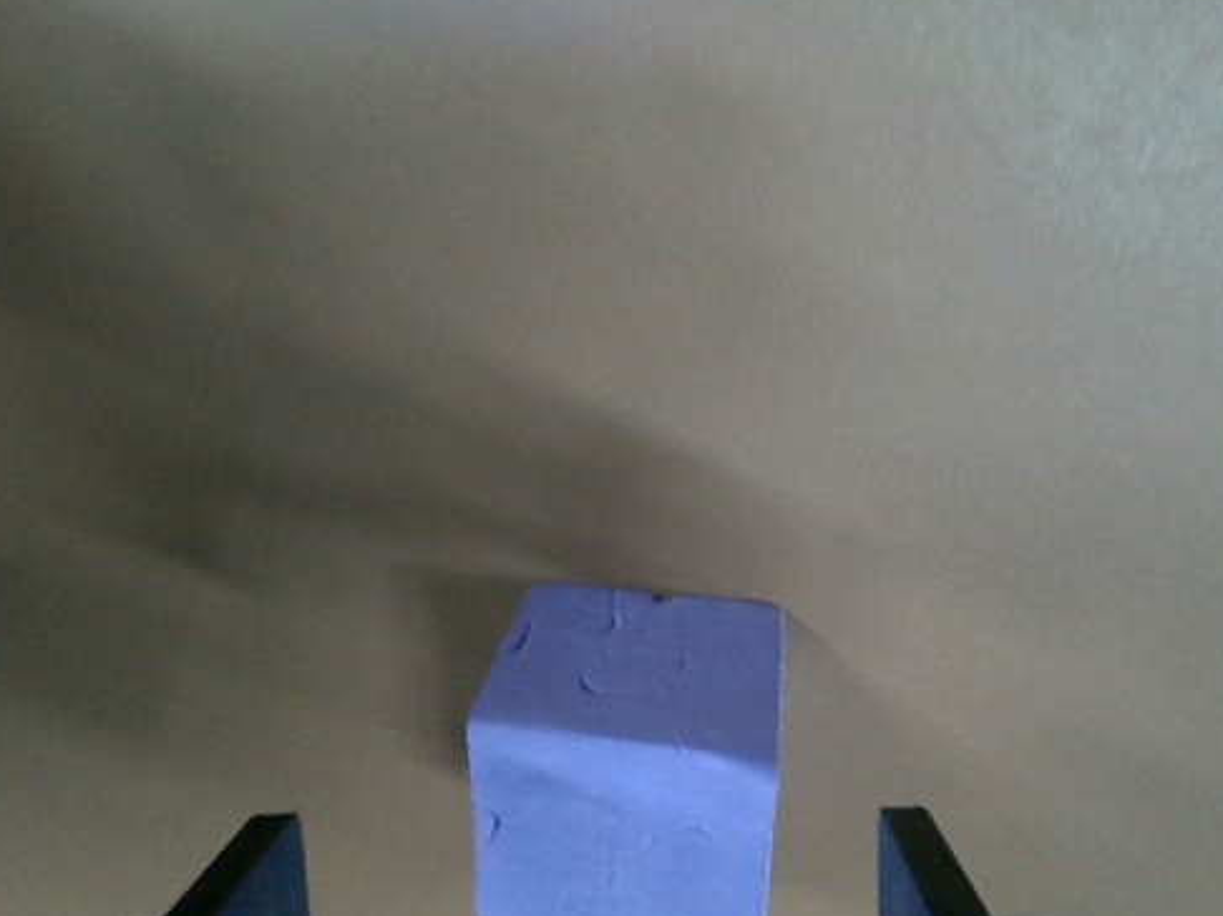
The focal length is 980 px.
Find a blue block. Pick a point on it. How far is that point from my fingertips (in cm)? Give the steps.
Where the fingertips would meet: at (593, 826), depth: about 16.4 cm
Blue block: at (627, 713), depth: about 18.9 cm
Forward = object depth - fingertip depth = 18.9 - 16.4 = 2.5 cm
Right of the fingertips: about 0.5 cm
Down from the fingertips: about -1.3 cm
Straight-line distance = sqrt(forward^2 + right^2 + down^2) = sqrt(2.5^2 + 0.5^2 + (-1.3)^2) = 2.9 cm
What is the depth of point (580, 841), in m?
0.19
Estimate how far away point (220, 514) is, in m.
0.24
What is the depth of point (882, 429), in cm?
21.3
